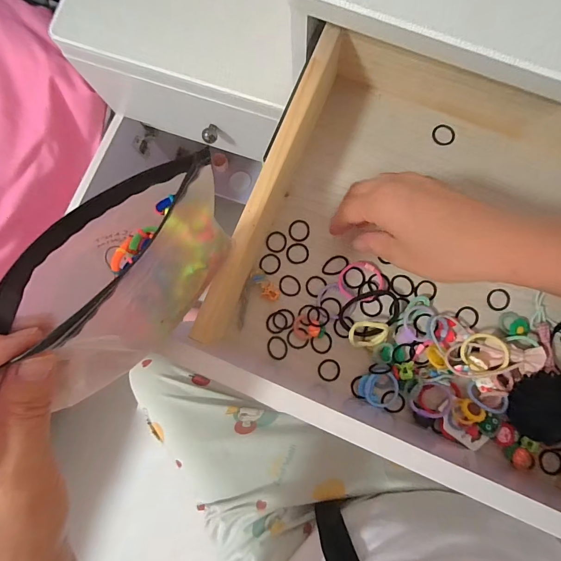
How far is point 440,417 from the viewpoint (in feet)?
0.987

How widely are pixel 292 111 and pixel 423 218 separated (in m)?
0.142

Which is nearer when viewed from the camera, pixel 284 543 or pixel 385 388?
pixel 385 388

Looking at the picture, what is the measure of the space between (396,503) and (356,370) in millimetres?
188

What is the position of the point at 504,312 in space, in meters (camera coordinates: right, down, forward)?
(0.205, 0.030, 0.314)

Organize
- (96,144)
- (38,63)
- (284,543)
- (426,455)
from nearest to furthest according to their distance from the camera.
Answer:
(426,455), (284,543), (38,63), (96,144)

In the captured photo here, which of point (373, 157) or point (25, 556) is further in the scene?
point (373, 157)

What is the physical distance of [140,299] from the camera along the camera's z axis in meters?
0.172

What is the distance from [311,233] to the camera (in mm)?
330

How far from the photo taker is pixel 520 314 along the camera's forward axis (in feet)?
1.032

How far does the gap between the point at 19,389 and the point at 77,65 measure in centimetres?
49.6

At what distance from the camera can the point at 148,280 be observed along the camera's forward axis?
6.71 inches

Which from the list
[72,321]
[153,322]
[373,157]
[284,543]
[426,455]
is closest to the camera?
[72,321]

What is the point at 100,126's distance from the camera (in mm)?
556

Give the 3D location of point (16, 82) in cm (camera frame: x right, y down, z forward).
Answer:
(-37.9, -28.4, 49.1)

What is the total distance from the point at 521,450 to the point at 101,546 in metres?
1.017

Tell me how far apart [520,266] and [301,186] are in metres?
0.205

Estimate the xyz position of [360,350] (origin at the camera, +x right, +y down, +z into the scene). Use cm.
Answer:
(7.4, 6.5, 31.8)

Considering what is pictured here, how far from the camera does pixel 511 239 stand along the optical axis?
7.66 inches

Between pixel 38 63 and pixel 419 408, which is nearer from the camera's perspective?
pixel 419 408

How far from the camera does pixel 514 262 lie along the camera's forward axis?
194 mm

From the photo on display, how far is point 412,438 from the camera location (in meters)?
0.306

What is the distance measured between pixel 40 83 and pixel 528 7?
688 millimetres
